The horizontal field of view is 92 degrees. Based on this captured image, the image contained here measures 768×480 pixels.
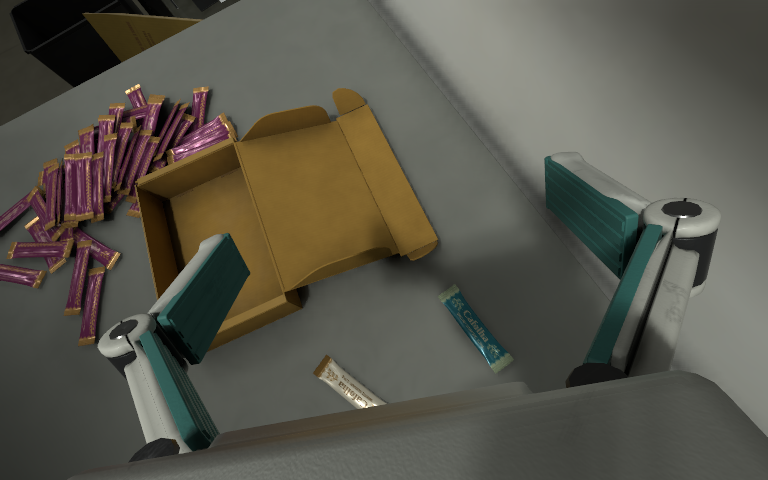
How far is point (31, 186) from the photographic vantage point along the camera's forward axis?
19.65 inches

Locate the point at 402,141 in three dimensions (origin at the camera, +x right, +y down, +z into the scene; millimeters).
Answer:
(22, -118, 445)

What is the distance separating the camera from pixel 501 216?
398mm

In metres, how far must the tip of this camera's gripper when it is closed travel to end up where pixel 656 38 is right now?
0.18

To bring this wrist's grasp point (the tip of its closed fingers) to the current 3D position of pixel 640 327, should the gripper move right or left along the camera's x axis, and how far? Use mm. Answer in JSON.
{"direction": "right", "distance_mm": 53}

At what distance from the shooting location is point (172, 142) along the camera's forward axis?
0.48 metres

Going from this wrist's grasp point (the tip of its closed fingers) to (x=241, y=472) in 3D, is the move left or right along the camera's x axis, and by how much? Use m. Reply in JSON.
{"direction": "left", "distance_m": 0.020}

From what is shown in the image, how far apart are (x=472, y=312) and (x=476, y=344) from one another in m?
0.03

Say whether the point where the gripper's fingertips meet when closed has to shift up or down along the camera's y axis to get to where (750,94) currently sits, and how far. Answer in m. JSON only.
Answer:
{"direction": "up", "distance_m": 0.059}

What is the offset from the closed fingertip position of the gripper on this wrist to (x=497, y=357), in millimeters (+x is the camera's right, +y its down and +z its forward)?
(107, 121, 179)

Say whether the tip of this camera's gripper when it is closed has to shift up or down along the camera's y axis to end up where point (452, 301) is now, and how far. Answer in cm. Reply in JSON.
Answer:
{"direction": "down", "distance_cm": 7.2}

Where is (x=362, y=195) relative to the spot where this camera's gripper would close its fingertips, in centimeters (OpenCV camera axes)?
(-2.5, -4.0, 24.3)

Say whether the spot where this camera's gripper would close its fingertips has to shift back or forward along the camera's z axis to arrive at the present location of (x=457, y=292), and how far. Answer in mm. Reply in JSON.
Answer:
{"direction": "forward", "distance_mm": 203}

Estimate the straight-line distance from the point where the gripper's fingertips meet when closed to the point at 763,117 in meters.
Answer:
0.18

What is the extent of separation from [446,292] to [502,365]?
0.280 ft

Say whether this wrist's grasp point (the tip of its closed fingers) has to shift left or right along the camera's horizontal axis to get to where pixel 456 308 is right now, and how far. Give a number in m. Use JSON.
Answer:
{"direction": "right", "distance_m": 0.071}

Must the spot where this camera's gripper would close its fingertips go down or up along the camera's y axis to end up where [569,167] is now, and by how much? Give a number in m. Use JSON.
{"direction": "up", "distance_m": 0.018}

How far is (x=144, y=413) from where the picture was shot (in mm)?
98

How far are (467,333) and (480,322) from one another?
0.66 inches

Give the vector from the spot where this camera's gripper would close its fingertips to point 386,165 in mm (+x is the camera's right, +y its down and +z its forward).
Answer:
(2, -76, 256)
